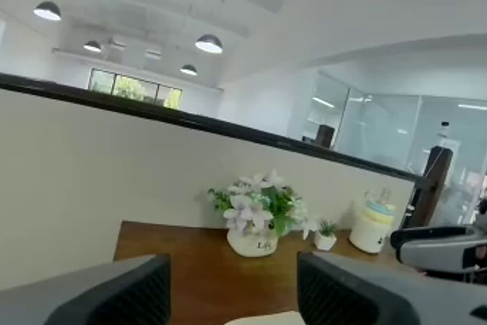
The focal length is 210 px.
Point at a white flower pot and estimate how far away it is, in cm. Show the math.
Pixel: (263, 243)
Endpoints: (228, 242), (275, 244)
Apparent size = √((275 - 228)² + (244 - 242)²) = 47 px
Physical size ≈ 11.2 cm
Distance from the camera = focal length × physical size / apparent size = 210 × 11.2 / 47 = 50.0 cm
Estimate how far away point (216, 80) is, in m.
5.844
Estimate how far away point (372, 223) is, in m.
0.593
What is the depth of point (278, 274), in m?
0.426
